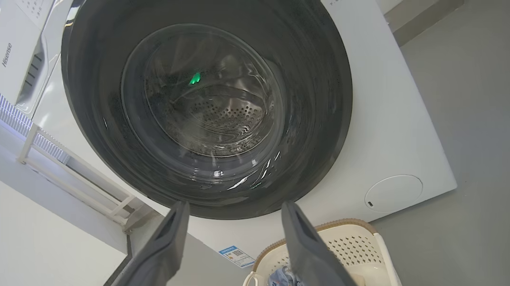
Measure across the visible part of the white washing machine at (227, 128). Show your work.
Physical size ≈ 71.5 cm
Edges: (43, 128), (433, 128)
Size in the image = 433 - 43 = 390 px
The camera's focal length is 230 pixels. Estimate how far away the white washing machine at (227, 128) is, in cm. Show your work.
Depth = focal length · physical size / size in the image = 230 · 71.5 / 390 = 42.2 cm
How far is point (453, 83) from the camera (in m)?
0.606
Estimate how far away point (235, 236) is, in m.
0.610
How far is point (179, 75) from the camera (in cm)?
39.4
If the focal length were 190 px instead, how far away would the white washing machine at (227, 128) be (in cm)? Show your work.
Depth = focal length · physical size / size in the image = 190 · 71.5 / 390 = 34.8 cm
